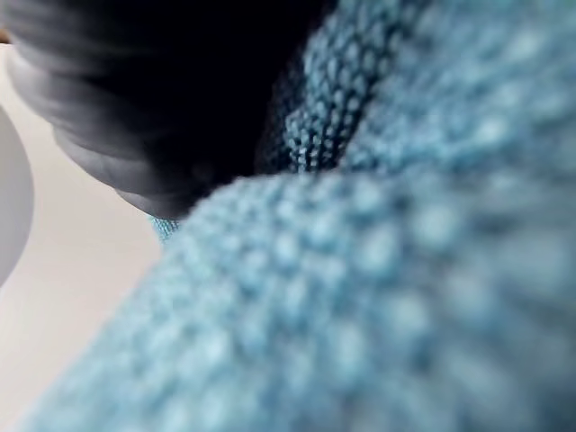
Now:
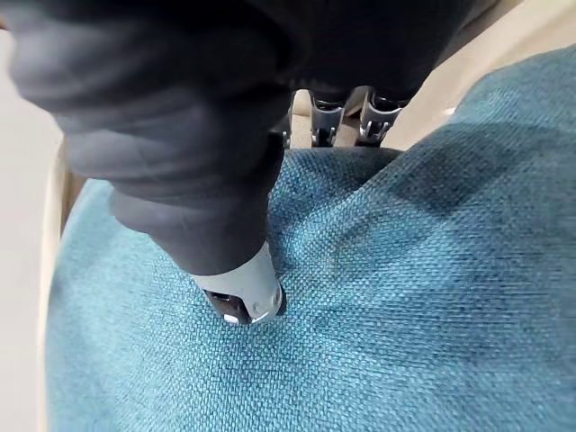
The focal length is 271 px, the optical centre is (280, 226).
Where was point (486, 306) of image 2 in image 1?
out of view
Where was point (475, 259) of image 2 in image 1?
out of view
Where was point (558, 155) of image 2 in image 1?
out of view
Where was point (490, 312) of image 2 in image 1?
out of view
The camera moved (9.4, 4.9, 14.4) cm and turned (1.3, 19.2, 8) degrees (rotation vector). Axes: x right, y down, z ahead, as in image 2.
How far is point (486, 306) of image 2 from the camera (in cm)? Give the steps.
Match in image 1: out of view, so can't triangulate
Depth ≈ 10.1 cm
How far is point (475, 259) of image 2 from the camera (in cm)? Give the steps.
Match in image 1: out of view, so can't triangulate
Depth ≈ 10.5 cm
